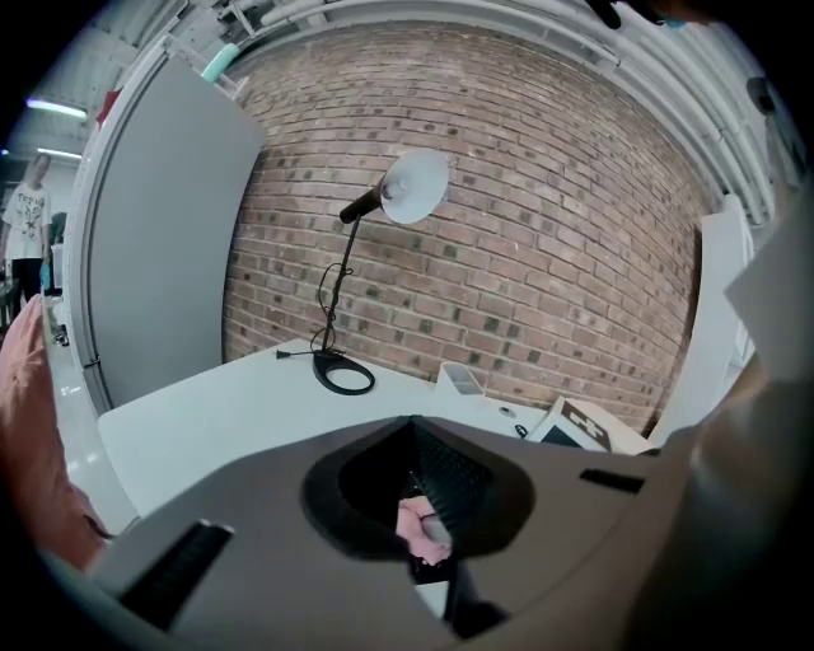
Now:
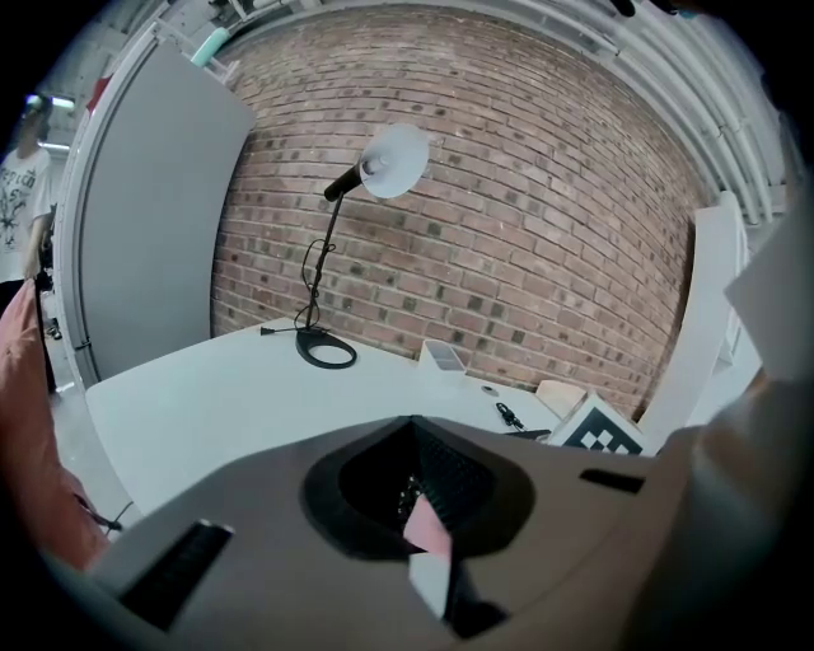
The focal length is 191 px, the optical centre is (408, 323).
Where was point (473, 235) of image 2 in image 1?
[489, 257]
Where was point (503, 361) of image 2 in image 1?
[519, 381]
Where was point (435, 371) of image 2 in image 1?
[455, 396]
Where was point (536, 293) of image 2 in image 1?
[551, 312]
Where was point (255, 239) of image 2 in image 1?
[268, 259]
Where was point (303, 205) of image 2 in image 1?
[317, 226]
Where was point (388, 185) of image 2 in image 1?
[408, 209]
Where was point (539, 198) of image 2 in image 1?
[552, 217]
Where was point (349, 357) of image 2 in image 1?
[367, 382]
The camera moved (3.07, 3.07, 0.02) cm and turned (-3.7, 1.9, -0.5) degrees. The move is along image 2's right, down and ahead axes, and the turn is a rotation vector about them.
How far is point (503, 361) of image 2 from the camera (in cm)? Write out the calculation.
Same point in image 1: (519, 381)
Lens distortion: too large to triangulate
Depth ≈ 59.0 cm
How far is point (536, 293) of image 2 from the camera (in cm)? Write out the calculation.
Same point in image 1: (551, 312)
Lens distortion: too large to triangulate
Depth ≈ 53.3 cm
